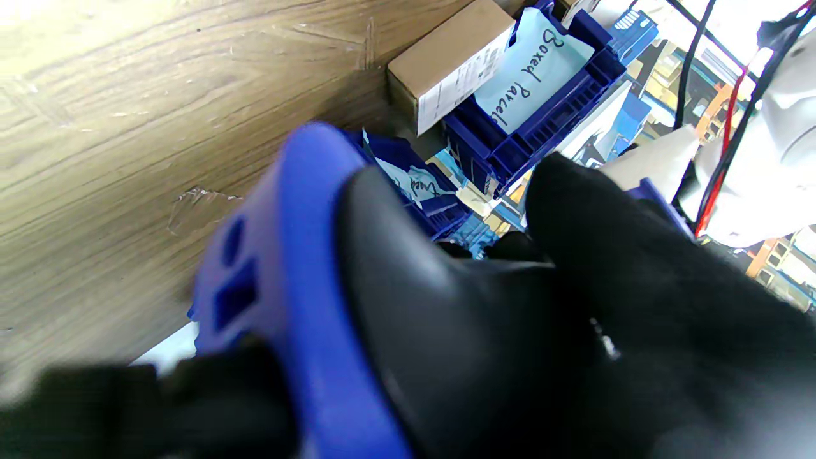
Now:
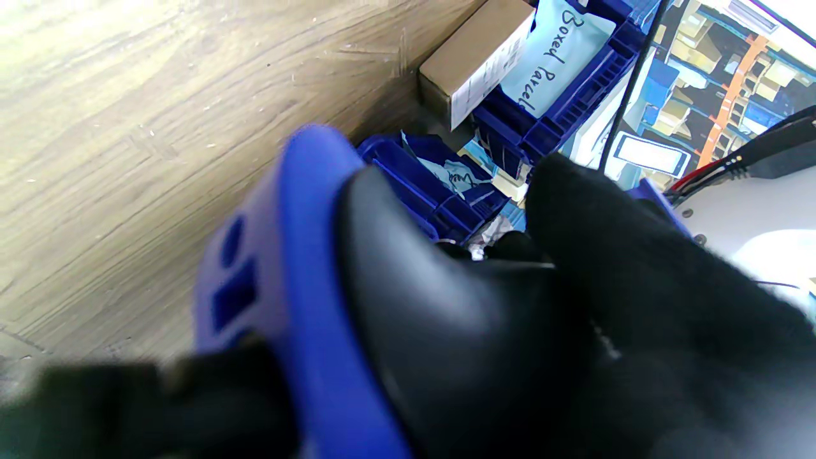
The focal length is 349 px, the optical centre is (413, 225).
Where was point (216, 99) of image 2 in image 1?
[126, 59]
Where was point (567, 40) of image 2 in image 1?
[546, 59]
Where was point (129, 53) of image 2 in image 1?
out of view
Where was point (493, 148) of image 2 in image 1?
[462, 159]
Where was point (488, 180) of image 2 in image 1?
[453, 191]
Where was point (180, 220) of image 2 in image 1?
[78, 198]
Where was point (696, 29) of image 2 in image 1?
[670, 69]
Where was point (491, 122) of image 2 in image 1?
[461, 132]
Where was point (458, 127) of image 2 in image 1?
[426, 133]
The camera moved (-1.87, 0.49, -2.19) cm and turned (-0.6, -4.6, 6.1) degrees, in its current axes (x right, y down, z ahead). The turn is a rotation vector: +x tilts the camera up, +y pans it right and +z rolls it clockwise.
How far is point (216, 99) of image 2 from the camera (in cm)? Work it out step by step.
Same point in image 1: (126, 59)
Lens distortion: small
With the camera's turn undone = (126, 59) rotated by (0.6, 4.6, -6.1) degrees = (154, 93)
Disparity in x = 154 - 216 = -62 px
Pixels from centre = 154 - 413 = -259 px
Depth = (focal length * move right - pixels from centre * move ahead) / disparity = (349 * (-1.87) - (-259) * (-2.19)) / (-62) = (-652.63 - 567.21) / (-62) = -1219.84 / (-62) = 19.7 cm
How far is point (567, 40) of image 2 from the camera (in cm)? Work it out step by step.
Same point in image 1: (546, 59)
Lens distortion: small
With the camera's turn undone = (546, 59) rotated by (0.6, 4.6, -6.1) degrees = (560, 34)
Disparity in x = 560 - 567 = -7 px, too small to triangulate
Depth ≈ 42.6 cm
